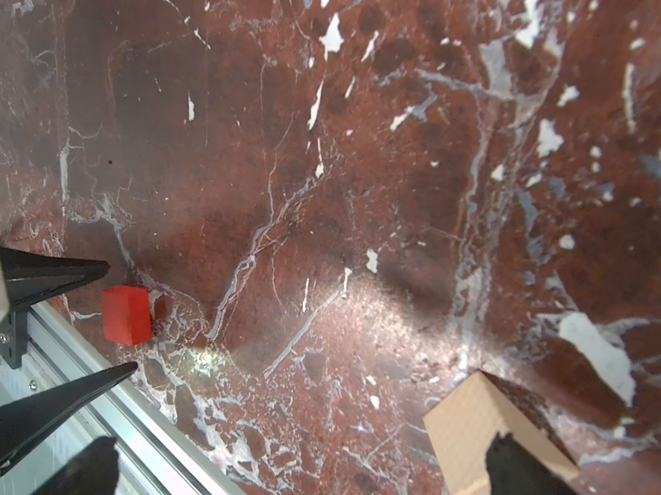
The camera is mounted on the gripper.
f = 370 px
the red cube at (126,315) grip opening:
3.2 centimeters
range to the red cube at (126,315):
22.4 centimeters
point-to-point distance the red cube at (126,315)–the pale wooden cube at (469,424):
19.0 centimeters
